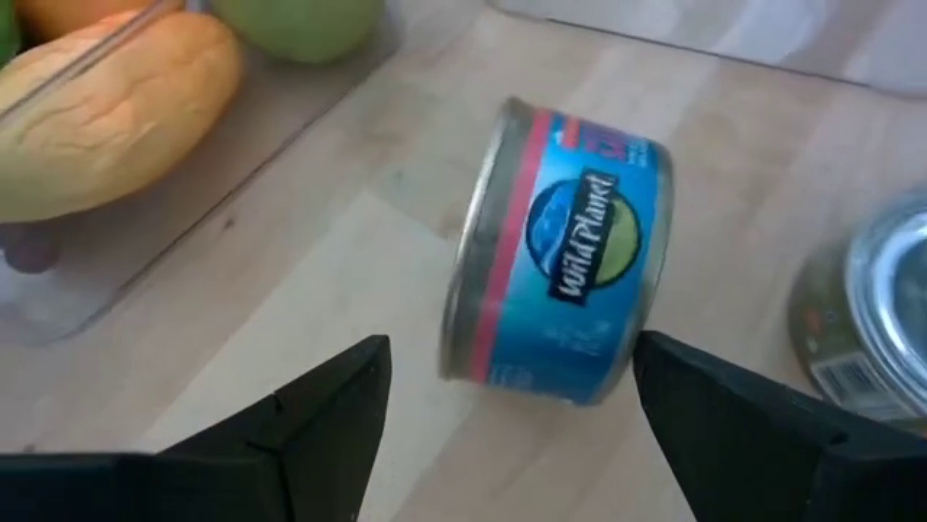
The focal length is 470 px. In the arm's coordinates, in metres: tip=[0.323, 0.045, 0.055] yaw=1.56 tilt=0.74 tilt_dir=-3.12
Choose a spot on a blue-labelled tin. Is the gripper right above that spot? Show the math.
Blue-labelled tin: at (562, 261)
Going straight down, the gripper lands at: (510, 347)
Error right in the picture: about 0.010 m
Error up in the picture: about 0.013 m
Picture right, in the arm's axes = (cos(yaw), sin(yaw)) = (cos(1.56), sin(1.56)) = (0.011, 1.000)
Picture up, in the arm's axes = (-sin(yaw), cos(yaw)) = (-1.000, 0.011)
Move = error right * picture right + error up * picture up = 0.010 * (0.011, 1.000) + 0.013 * (-1.000, 0.011) = (-0.013, 0.010) m
Goal = tip + move = (0.323, 0.045) + (-0.013, 0.010) = (0.310, 0.055) m
Distance to move = sqrt((-0.013)^2 + 0.010^2) = 0.016 m
Lined up (within 0.02 m)? 0.016 < 0.02, so yes
